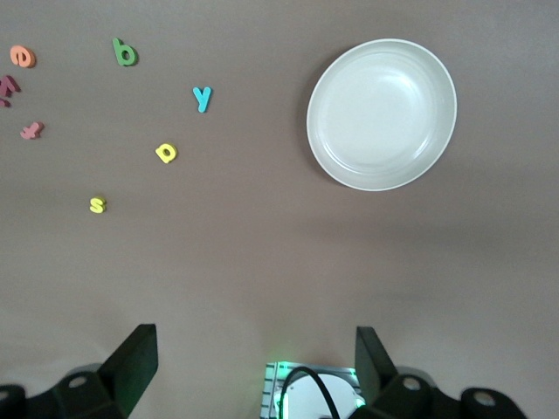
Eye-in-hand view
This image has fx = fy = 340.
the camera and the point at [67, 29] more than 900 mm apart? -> no
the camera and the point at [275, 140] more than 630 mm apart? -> no
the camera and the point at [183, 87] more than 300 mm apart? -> yes
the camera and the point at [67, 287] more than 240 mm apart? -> yes
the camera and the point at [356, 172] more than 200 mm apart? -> yes
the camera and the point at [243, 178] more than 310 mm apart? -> yes
